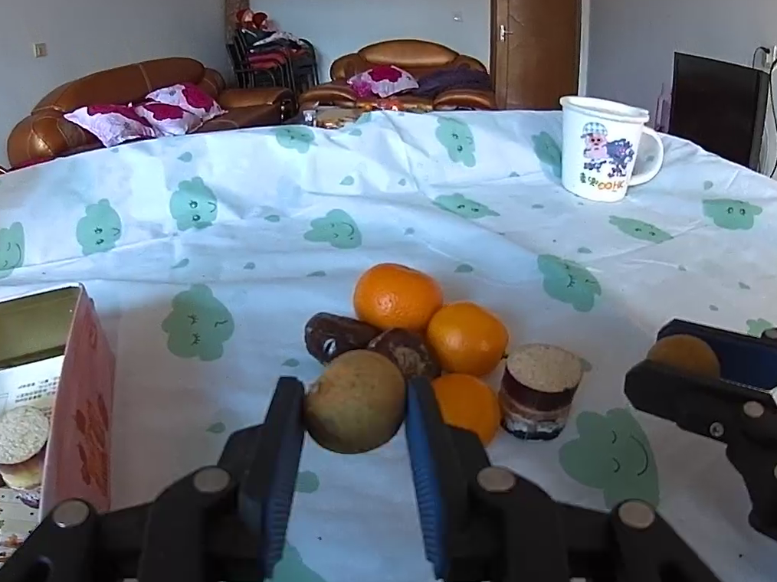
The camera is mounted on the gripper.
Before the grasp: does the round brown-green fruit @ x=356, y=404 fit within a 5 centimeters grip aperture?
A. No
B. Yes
B
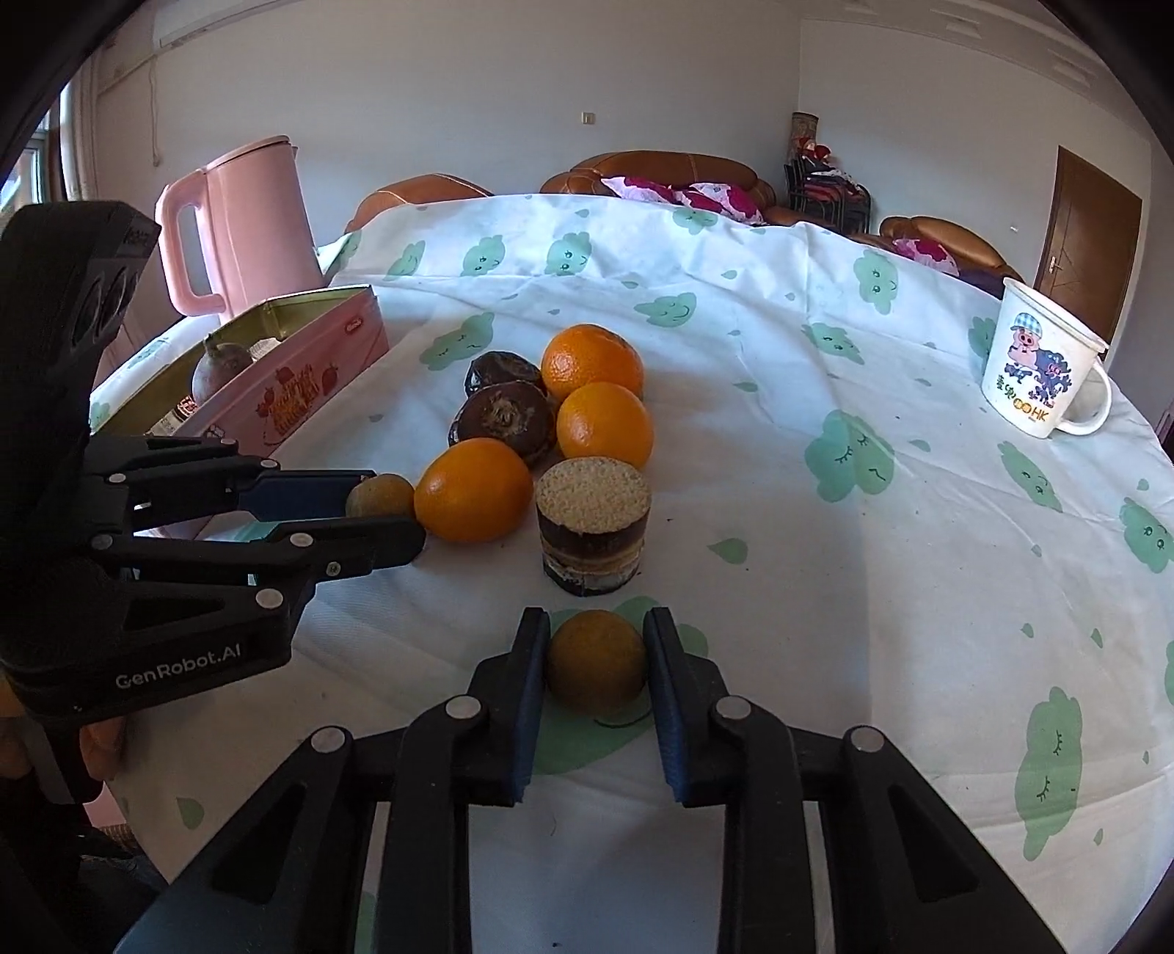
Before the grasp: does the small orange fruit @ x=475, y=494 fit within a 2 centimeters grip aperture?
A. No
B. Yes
A
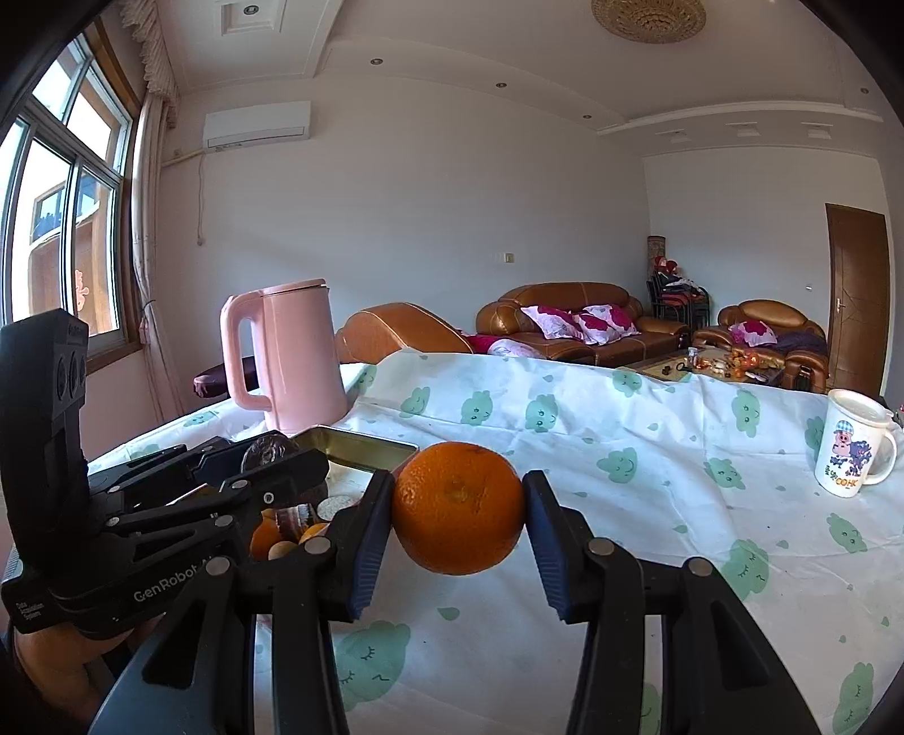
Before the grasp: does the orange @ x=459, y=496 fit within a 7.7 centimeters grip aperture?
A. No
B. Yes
B
